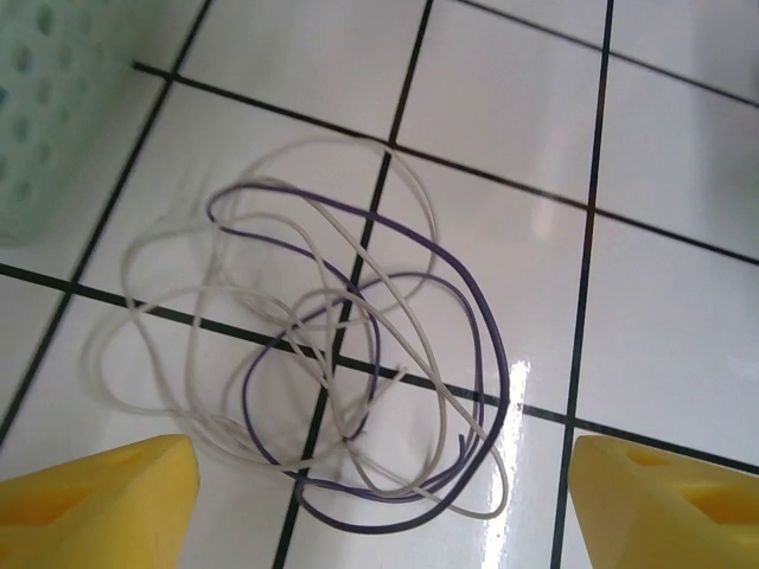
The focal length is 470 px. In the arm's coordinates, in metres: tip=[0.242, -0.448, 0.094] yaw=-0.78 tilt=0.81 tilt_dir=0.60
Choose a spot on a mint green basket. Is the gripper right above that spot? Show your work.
Mint green basket: at (67, 50)
Where the gripper would land: (339, 452)
Error right in the picture: about -0.098 m
Error up in the picture: about 0.125 m
Picture right, in the arm's axes = (cos(yaw), sin(yaw)) = (cos(-0.78), sin(-0.78)) = (0.711, -0.703)
Picture up, in the arm's axes = (-sin(yaw), cos(yaw)) = (0.703, 0.711)
Move = error right * picture right + error up * picture up = -0.098 * (0.711, -0.703) + 0.125 * (0.703, 0.711) = (0.018, 0.158) m
New position = tip + move = (0.242, -0.448) + (0.018, 0.158) = (0.260, -0.290) m
Distance to move = sqrt(0.018^2 + 0.158^2) = 0.159 m
Lined up (within 0.02 m)? 0.159 >= 0.02, so no
